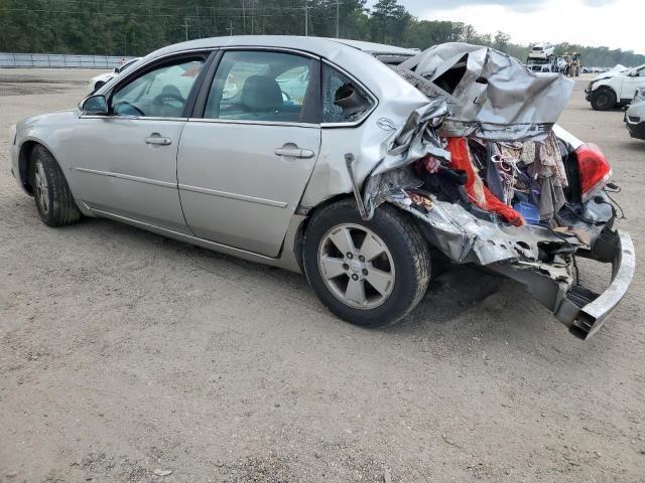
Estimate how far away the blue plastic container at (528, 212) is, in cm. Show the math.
Edges: (519, 201), (538, 223)
True span ≈ 19.8 cm
Apparent span = √((538 − 519)² + (223 − 201)²) = 29 px
Focal length ≈ 530 px
Depth = focal length × true span / apparent span = 530 × 19.8 / 29 = 361.9 cm
